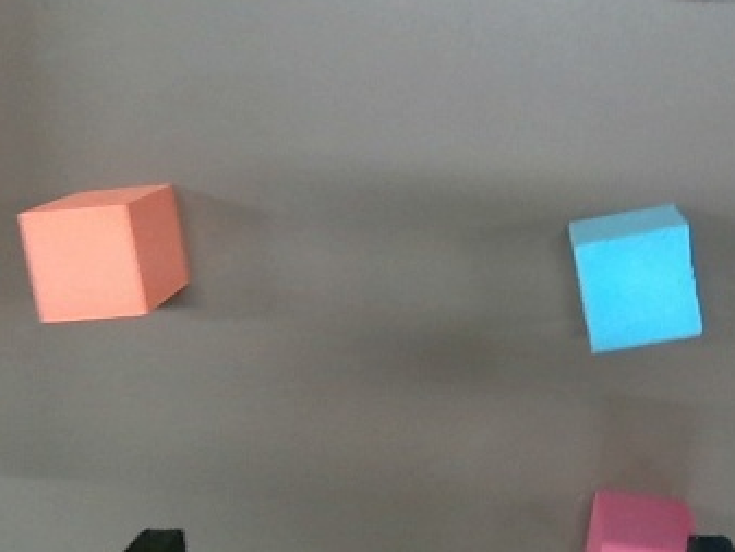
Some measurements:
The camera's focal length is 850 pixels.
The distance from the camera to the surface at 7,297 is 564 mm.
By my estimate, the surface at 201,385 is 555 mm from the camera.
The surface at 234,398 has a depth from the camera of 554 mm.
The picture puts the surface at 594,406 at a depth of 510 mm.
